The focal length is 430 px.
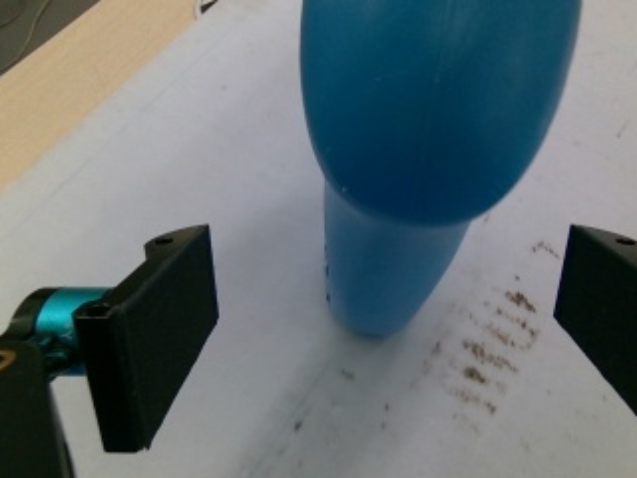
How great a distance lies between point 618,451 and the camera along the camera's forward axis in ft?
0.613

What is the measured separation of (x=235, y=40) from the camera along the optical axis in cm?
28.9

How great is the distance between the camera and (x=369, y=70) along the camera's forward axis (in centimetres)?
7.6

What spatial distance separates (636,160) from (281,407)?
243 millimetres

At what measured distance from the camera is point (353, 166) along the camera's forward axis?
84mm

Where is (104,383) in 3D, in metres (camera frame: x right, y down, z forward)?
(-0.033, 0.023, 0.070)

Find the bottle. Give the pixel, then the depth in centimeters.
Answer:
[424,150], 7.9 centimeters

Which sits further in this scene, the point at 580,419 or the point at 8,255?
the point at 8,255

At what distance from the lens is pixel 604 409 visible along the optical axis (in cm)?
19.4

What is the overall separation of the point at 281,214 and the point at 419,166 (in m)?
0.164

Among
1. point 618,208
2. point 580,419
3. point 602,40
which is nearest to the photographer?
point 580,419

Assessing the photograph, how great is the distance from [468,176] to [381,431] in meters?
0.153

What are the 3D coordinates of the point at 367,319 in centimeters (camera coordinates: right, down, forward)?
(2.0, 3.3, 17.4)

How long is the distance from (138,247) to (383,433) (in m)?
0.157

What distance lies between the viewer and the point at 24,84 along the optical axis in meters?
0.313

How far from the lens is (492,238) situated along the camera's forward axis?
0.749 ft

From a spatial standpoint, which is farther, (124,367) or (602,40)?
(602,40)

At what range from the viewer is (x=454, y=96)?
0.074 m
